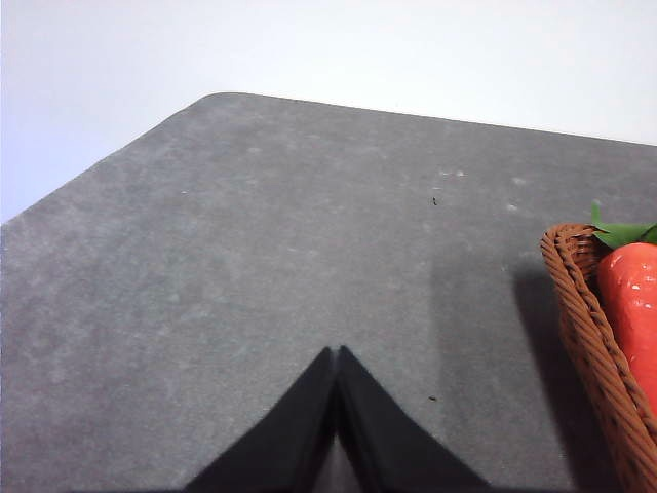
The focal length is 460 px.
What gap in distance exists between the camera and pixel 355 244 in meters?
0.401

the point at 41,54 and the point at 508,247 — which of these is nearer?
the point at 508,247

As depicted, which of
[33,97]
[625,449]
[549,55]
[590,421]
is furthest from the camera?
[33,97]

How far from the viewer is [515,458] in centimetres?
24.1

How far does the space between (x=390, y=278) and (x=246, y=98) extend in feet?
1.661

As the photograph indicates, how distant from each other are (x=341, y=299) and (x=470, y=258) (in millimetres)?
129

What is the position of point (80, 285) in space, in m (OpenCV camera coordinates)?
(-0.182, 0.027, 0.327)

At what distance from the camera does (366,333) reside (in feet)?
1.016

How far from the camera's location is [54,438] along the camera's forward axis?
0.230 metres

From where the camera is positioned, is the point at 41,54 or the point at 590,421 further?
the point at 41,54

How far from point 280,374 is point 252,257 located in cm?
12.3

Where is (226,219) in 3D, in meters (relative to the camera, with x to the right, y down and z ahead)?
(-0.103, -0.024, 0.418)

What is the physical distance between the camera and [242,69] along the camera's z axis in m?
0.728

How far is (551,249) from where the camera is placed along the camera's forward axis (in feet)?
0.960

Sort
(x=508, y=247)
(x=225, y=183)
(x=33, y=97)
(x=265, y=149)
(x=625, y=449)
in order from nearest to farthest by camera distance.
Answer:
1. (x=625, y=449)
2. (x=508, y=247)
3. (x=225, y=183)
4. (x=265, y=149)
5. (x=33, y=97)

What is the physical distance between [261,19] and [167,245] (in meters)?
0.458

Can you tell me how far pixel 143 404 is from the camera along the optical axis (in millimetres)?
251

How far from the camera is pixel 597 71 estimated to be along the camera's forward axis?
0.663 metres

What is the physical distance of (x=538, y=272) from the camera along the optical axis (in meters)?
0.387

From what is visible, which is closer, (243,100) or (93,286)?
(93,286)

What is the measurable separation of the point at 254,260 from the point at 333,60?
1.465 feet

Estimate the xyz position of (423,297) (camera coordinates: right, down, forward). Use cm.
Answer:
(6.1, 3.8, 34.8)

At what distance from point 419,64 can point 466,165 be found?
0.211 meters
